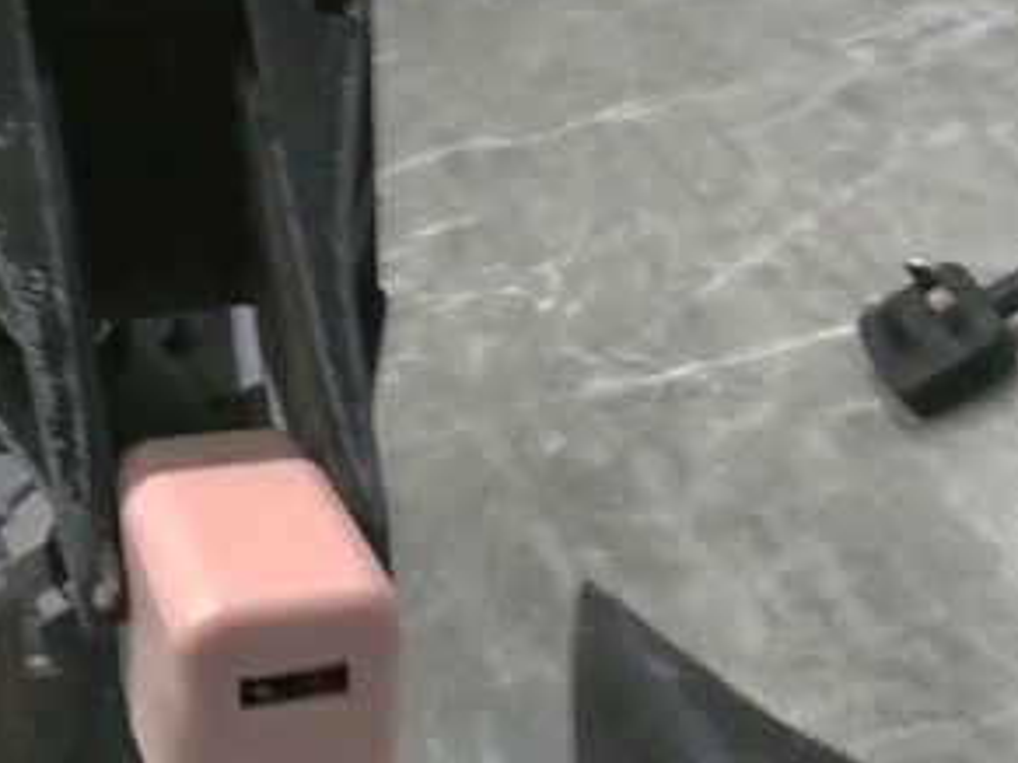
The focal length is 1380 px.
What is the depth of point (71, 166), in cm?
18.8
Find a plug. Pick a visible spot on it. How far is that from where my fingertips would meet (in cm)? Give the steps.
Where the fingertips would meet: at (291, 622), depth ≈ 14.9 cm
Plug: at (939, 337), depth ≈ 38.2 cm
Forward = object depth - fingertip depth = 38.2 - 14.9 = 23.3 cm
Right of the fingertips ≈ 17.2 cm
Down from the fingertips ≈ -5.0 cm
Total distance = √(forward² + right² + down²) = √(23.3² + 17.2² + (-5.0)²) = 29.4 cm
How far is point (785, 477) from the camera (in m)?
0.408
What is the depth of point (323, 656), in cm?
14.8
